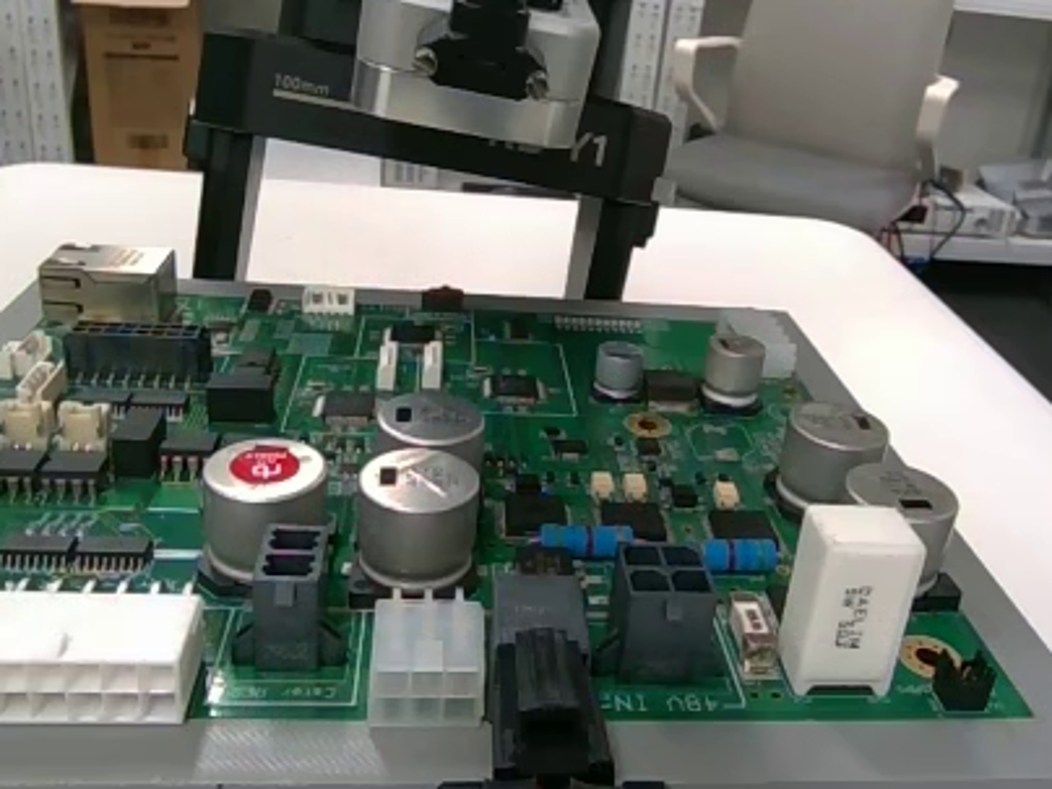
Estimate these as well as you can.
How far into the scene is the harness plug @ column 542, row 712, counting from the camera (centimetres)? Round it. 11 centimetres
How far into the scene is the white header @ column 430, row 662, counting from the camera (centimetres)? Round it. 12 centimetres
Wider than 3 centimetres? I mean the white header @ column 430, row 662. Nope
